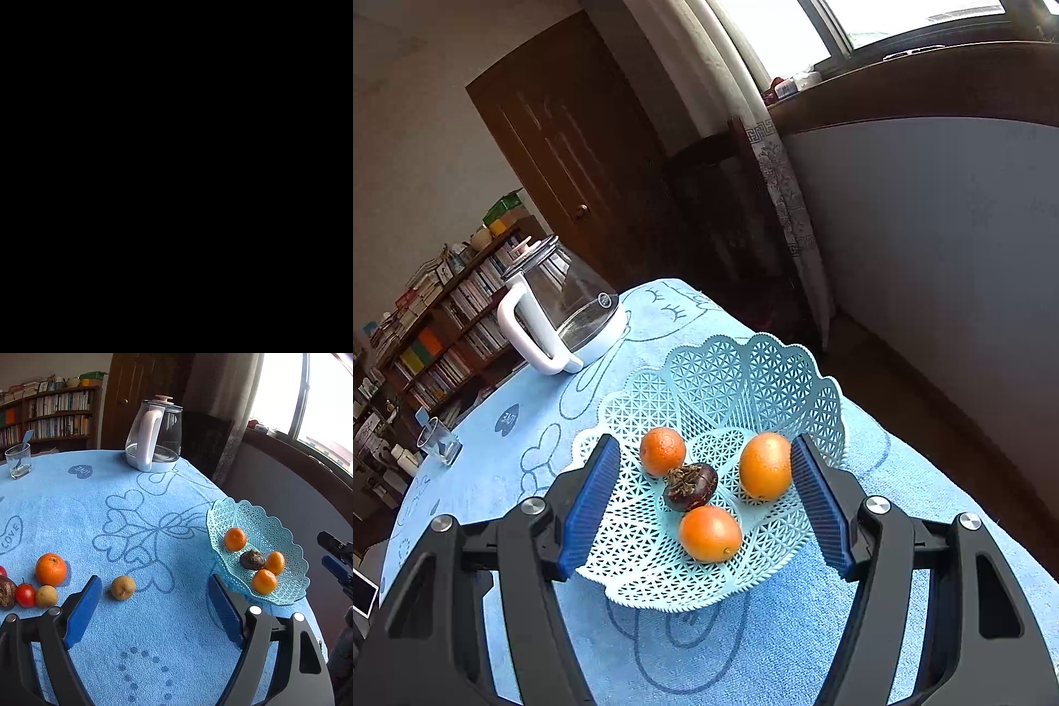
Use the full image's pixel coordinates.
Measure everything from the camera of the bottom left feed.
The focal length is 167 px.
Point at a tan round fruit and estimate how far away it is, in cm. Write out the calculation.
Position in the image: (123, 587)
Edges: (110, 588), (135, 588)
Size in pixels = 135 - 110 = 25 px
True size: about 2.7 cm
Distance = focal length * true size / size in pixels = 167 * 2.7 / 25 = 18.0 cm
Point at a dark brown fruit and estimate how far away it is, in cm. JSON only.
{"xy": [252, 560], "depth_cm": 21.6}
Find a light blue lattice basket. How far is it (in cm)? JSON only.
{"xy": [276, 527], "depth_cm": 27.3}
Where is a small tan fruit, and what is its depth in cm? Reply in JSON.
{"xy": [47, 596], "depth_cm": 13.7}
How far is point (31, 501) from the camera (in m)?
0.25
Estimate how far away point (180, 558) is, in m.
0.23
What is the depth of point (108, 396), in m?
1.24
